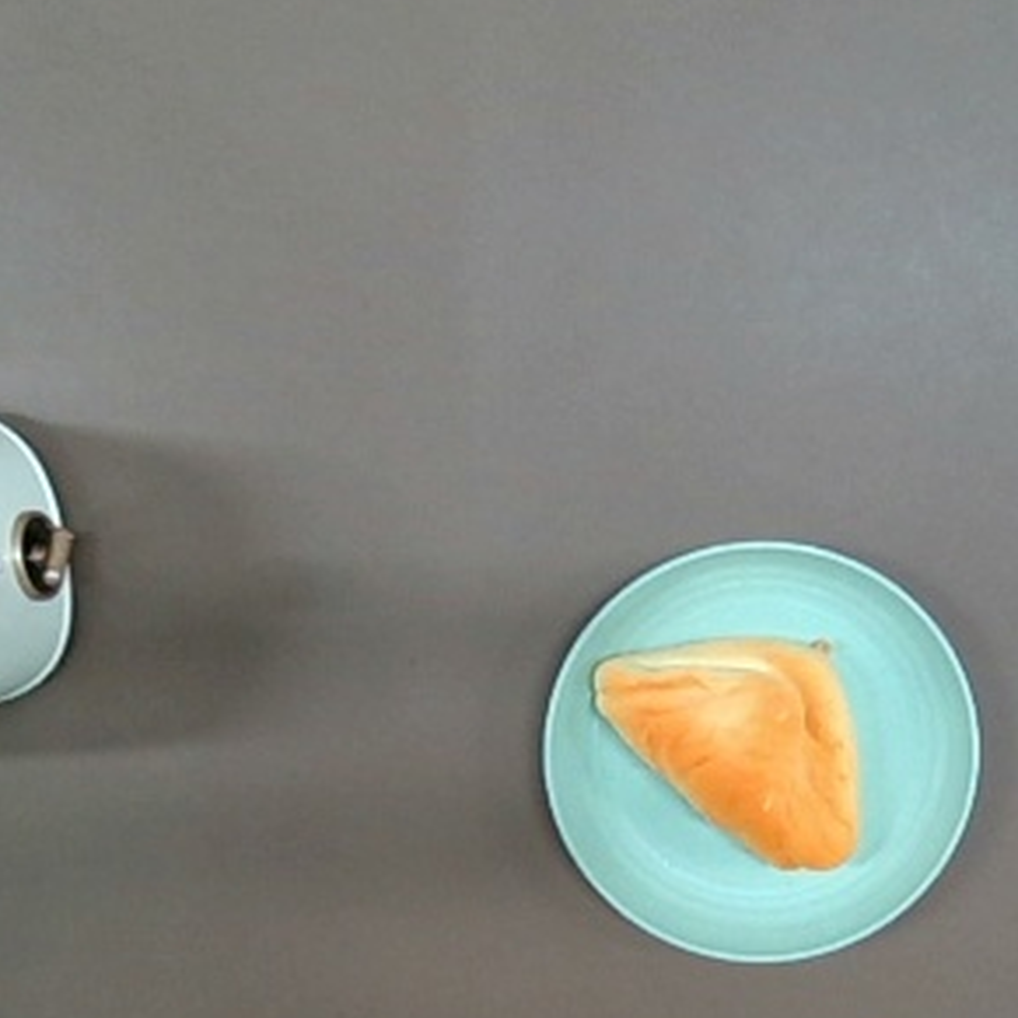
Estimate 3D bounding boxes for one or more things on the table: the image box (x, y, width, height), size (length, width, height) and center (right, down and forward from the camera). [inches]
light green plate: [542, 542, 438, 420], [7.6, 7.6, 0.6], [4.6, 4.4, 23.9] in

